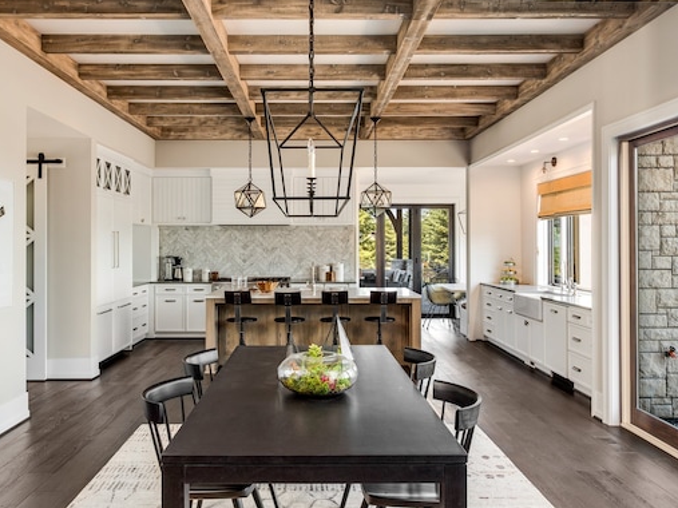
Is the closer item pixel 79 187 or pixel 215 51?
pixel 215 51

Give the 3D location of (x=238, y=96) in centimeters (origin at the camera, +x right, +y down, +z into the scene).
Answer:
(-109, -171, 516)

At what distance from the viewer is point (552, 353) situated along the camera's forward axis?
525cm

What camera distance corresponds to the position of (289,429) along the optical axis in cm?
178

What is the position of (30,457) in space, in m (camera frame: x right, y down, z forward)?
(-2.15, 1.42, 3.20)

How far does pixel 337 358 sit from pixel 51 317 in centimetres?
444

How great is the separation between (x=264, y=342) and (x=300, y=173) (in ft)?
9.93

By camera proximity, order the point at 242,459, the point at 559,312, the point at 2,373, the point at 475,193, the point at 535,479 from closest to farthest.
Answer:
the point at 242,459 < the point at 535,479 < the point at 2,373 < the point at 559,312 < the point at 475,193

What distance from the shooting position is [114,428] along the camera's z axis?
3768mm

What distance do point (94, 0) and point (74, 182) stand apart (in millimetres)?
2423

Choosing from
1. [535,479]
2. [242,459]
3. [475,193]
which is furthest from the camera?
[475,193]

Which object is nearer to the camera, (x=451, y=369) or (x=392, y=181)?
(x=451, y=369)

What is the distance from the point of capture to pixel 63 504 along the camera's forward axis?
261cm

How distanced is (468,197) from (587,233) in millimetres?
1916

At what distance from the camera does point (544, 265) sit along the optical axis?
698cm

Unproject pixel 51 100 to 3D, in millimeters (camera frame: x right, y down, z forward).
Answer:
(-2738, -1457, 4430)

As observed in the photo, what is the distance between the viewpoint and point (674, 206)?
11.5ft

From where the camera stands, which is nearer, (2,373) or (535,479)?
(535,479)

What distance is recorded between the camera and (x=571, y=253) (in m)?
6.30

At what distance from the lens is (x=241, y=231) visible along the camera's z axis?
7852 millimetres

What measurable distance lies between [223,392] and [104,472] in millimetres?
1403

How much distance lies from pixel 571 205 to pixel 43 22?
19.2ft

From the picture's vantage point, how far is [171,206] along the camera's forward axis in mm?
7525
